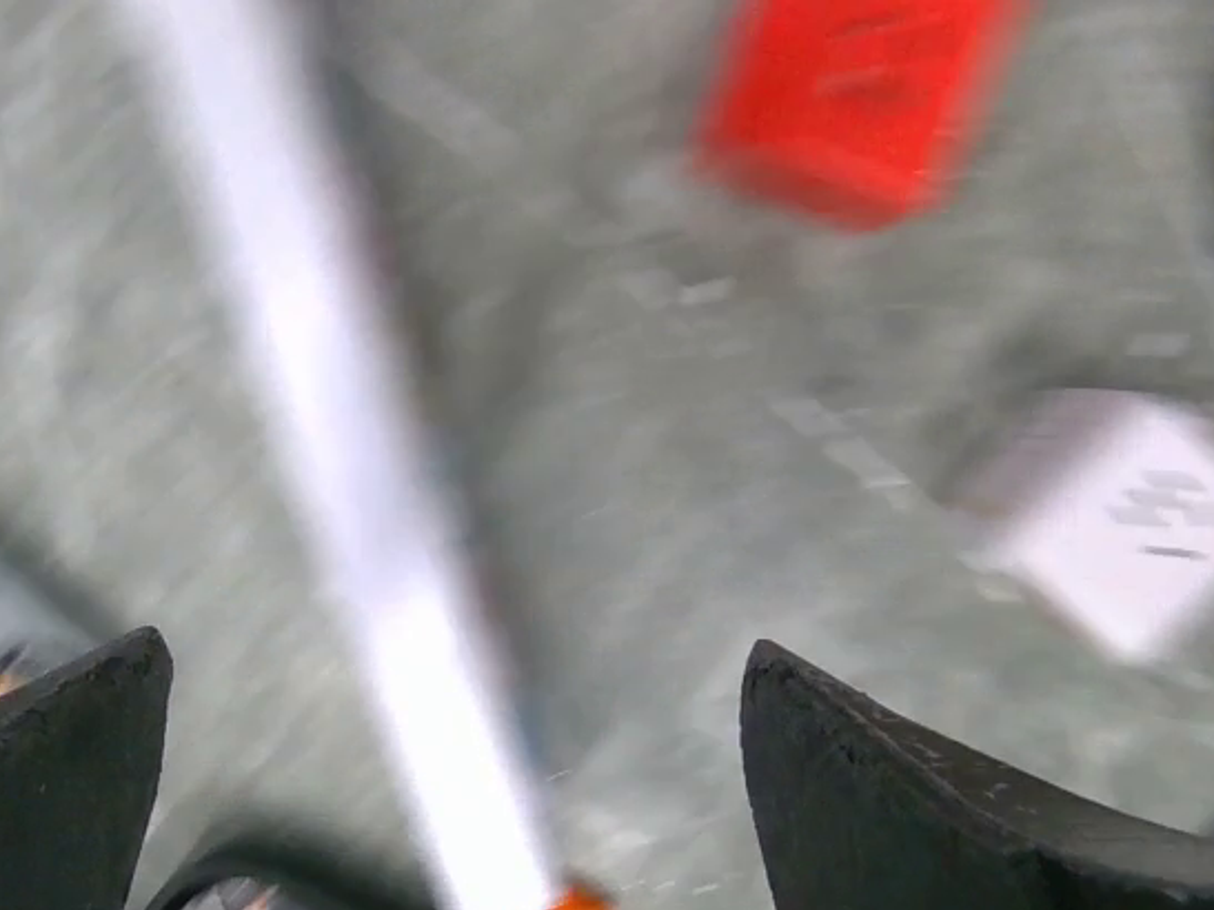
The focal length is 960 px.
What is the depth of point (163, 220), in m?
0.312
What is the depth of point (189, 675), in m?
0.343
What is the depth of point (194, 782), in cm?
35.1
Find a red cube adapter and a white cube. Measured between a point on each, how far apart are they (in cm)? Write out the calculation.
Red cube adapter: at (860, 76), depth ≈ 23.5 cm
White cube: at (1128, 520), depth ≈ 25.4 cm
Offset across the image ≈ 13.5 cm
Depth offset = 25.4 - 23.5 = 1.9 cm
Distance = √(offset across the image² + depth offset²) = √(13.5² + 1.9²) = 13.6 cm
